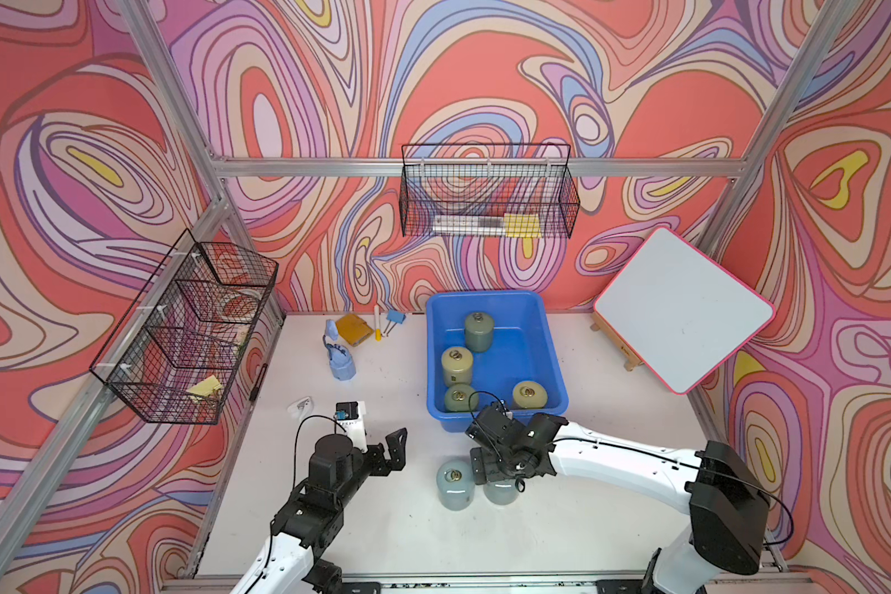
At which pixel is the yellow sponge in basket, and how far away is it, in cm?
(209, 385), 72.4 cm
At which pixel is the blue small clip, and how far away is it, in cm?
(394, 317), 121.5 cm
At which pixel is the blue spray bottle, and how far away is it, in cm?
(341, 364), 102.3 cm
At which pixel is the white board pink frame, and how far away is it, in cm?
(676, 323), 98.8 cm
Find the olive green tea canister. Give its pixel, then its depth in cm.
(457, 362), 100.0 cm
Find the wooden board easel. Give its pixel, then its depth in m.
(632, 361), 1.068 m
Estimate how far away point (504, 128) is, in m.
0.88
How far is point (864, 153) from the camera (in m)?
0.66
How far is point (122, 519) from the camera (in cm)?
68.5
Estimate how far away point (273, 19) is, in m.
0.73
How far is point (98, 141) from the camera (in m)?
0.64
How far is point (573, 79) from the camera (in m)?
0.81
